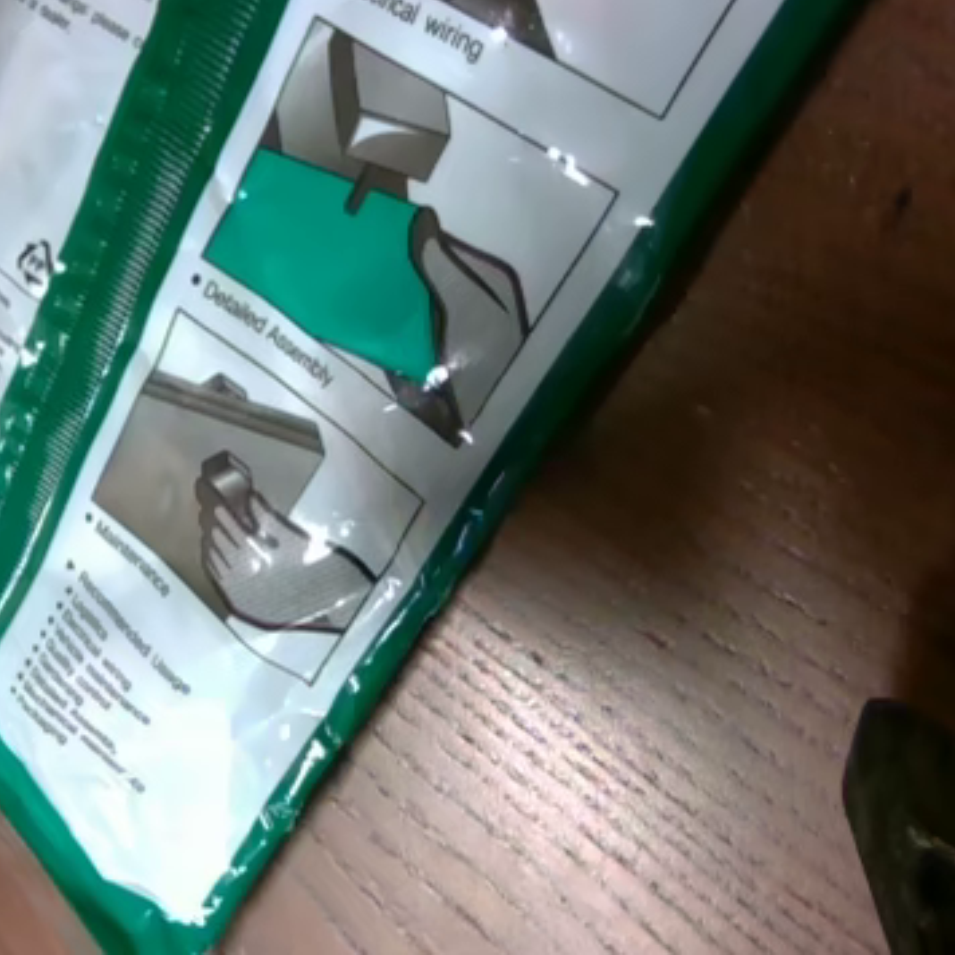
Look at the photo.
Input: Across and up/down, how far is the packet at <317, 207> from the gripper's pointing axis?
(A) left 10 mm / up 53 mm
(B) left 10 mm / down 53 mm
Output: (A) left 10 mm / up 53 mm
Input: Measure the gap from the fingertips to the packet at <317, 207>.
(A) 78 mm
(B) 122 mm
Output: (A) 78 mm
